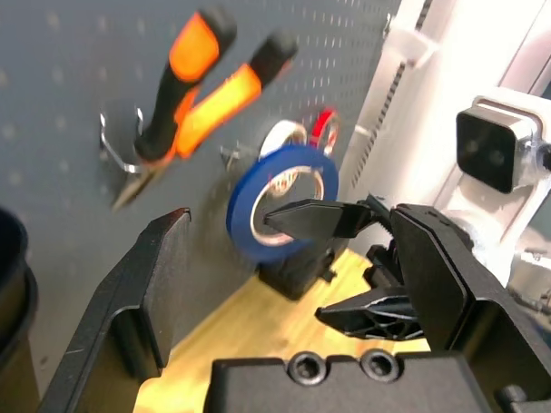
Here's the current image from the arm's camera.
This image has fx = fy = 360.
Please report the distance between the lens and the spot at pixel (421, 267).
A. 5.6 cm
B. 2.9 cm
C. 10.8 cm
C. 10.8 cm
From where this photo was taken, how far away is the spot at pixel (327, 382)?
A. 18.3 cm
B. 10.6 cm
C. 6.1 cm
C. 6.1 cm
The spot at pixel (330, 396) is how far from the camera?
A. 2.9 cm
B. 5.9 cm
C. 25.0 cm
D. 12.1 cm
B. 5.9 cm
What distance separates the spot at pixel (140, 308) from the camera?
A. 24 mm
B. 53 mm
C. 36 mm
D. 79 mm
D. 79 mm
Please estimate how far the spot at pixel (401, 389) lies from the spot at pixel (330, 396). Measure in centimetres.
1.2 cm
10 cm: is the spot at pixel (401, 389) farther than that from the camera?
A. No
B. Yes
A. No
